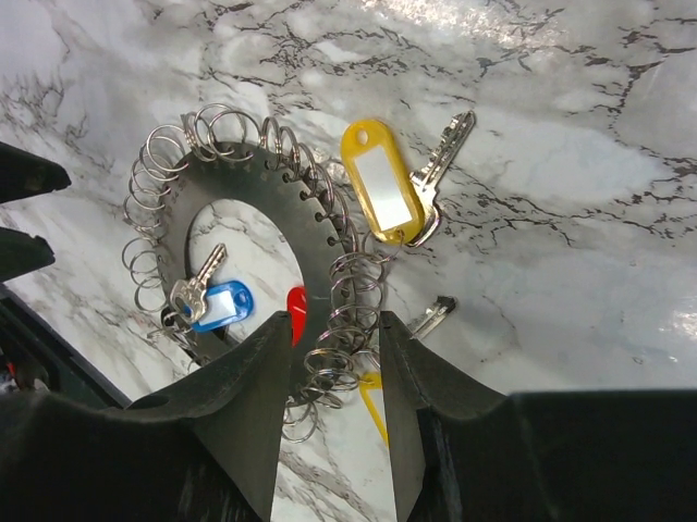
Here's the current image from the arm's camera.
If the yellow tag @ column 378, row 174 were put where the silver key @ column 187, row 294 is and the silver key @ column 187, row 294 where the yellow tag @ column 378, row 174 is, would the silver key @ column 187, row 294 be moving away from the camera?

no

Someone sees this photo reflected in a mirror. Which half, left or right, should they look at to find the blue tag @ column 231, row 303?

right

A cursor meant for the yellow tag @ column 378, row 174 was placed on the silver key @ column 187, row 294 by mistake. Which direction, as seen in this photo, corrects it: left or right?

right

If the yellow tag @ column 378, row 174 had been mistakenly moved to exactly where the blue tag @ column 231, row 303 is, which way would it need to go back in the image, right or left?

right

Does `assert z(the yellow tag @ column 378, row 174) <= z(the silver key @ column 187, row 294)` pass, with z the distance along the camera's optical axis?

yes

